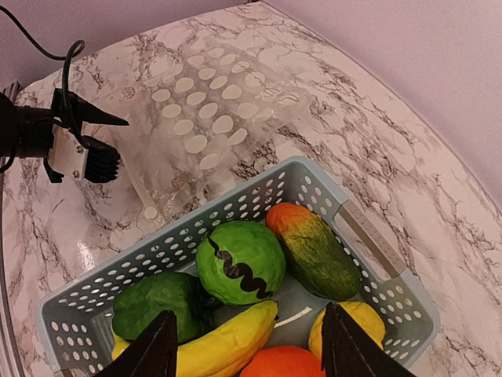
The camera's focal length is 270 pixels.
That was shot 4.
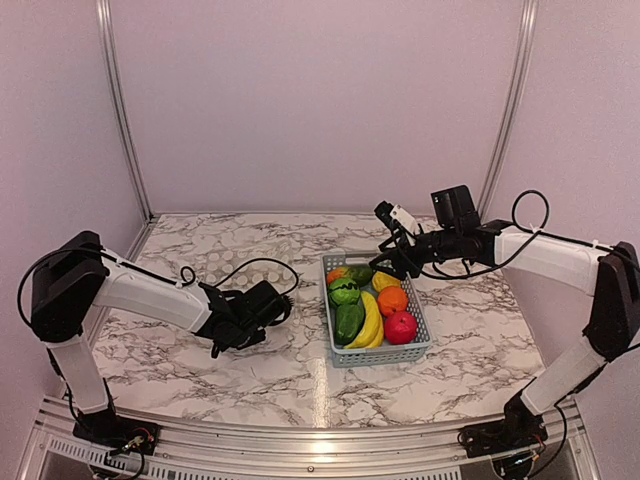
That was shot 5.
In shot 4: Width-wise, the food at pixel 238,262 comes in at 7.4 cm.
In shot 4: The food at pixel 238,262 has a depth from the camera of 20.3 cm.
